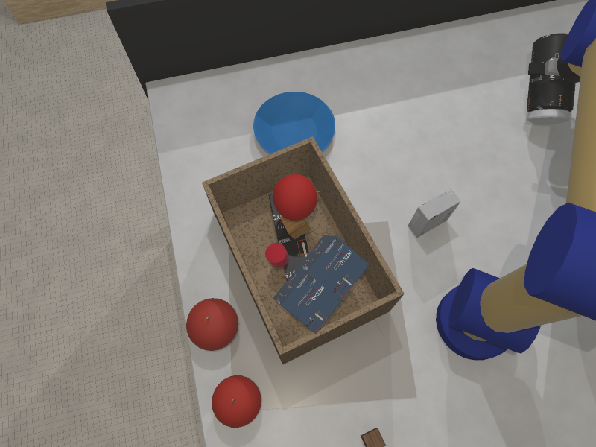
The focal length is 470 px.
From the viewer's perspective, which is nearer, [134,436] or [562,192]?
[562,192]

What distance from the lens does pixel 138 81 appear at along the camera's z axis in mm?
1813

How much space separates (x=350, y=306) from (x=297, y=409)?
0.185 meters

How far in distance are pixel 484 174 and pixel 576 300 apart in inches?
20.74

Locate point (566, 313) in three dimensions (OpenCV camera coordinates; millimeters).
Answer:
(272, 91, 477)

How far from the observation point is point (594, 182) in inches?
18.42

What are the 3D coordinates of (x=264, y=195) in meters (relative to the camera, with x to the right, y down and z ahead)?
(-0.062, -0.052, 0.881)

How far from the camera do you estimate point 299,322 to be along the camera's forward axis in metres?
0.789

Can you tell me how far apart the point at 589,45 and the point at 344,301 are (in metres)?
0.520

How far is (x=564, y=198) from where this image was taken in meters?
0.884

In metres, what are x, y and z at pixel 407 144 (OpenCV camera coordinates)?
(0.216, -0.155, 0.929)

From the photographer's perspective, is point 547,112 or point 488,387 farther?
point 547,112

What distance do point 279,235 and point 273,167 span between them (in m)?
0.118

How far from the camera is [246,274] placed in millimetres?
700

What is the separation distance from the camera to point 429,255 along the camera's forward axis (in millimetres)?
840

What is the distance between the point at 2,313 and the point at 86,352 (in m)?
0.304

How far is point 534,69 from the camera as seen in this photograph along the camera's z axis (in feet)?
2.714

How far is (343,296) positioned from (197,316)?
22.9cm

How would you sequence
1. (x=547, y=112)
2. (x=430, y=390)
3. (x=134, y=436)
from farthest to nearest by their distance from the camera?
1. (x=134, y=436)
2. (x=547, y=112)
3. (x=430, y=390)

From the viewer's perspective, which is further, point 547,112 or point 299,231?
point 547,112

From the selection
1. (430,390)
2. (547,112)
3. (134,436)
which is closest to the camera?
(430,390)

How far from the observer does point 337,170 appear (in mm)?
906

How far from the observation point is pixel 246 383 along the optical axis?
700 mm
